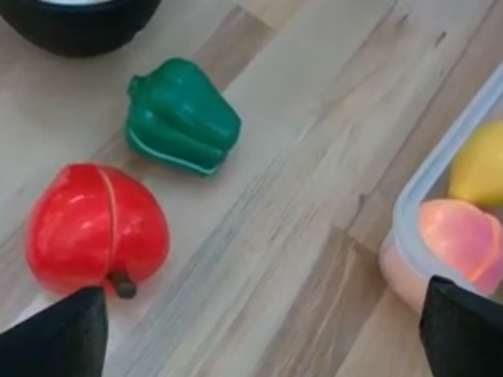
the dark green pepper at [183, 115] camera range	253mm
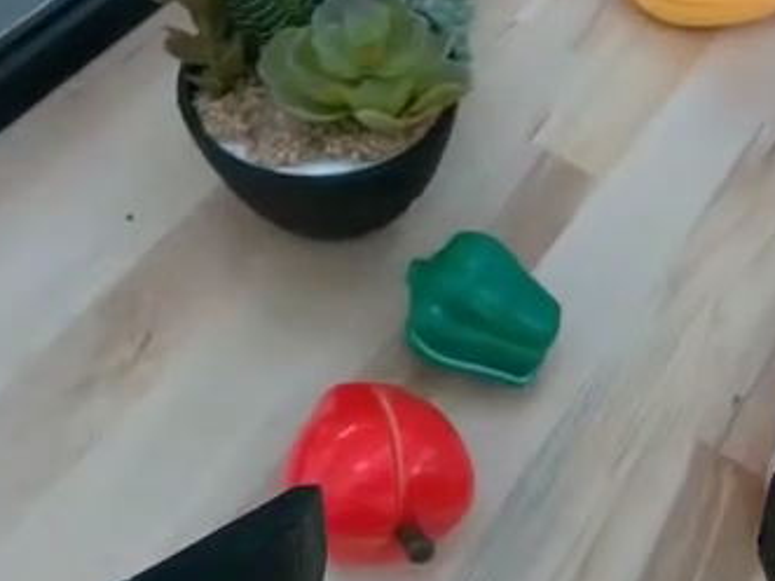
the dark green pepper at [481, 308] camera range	260mm
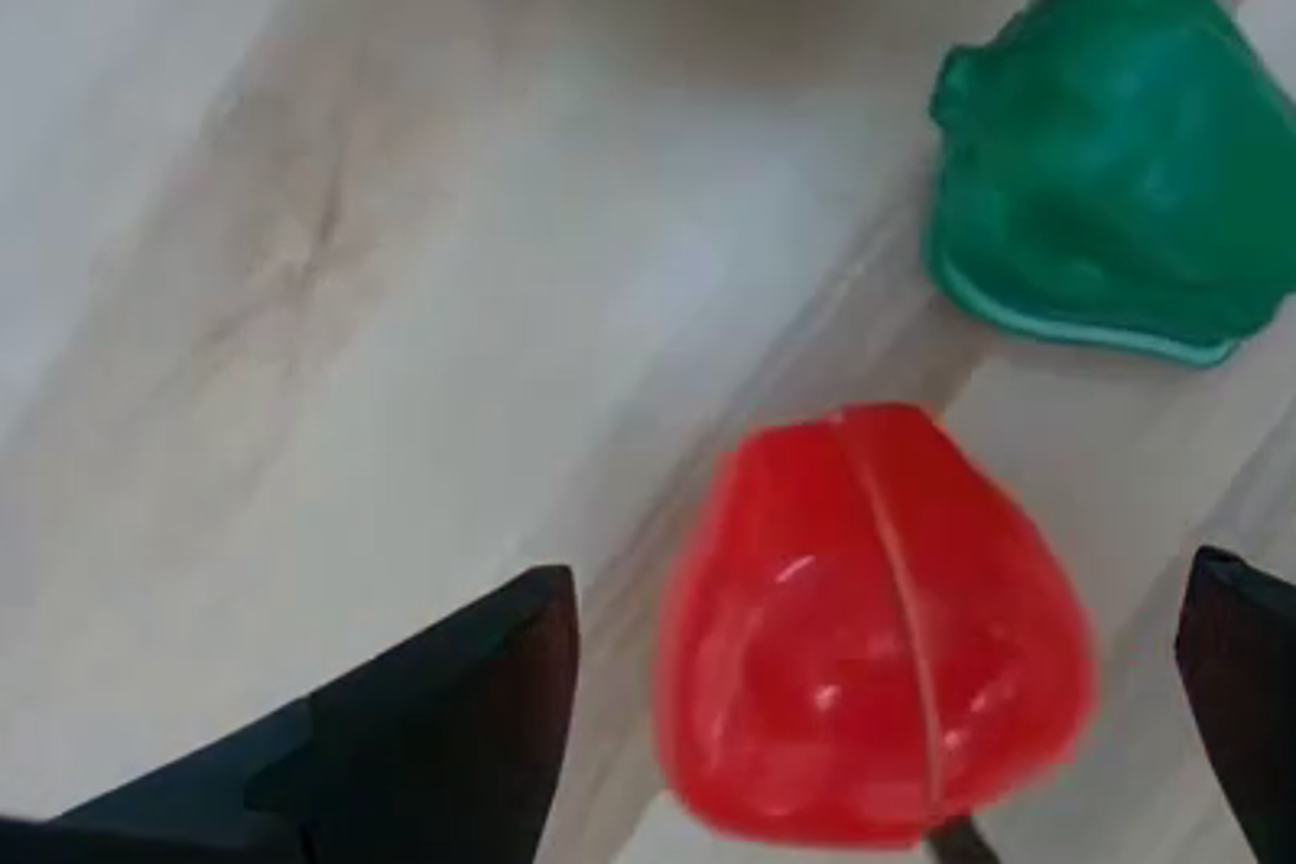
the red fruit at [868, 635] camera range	125mm
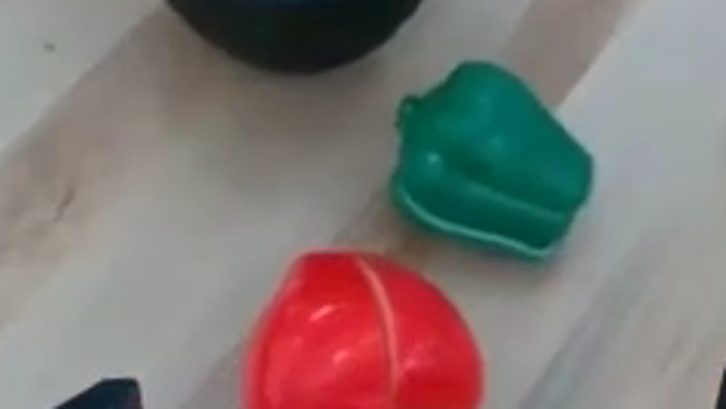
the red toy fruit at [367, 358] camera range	229mm
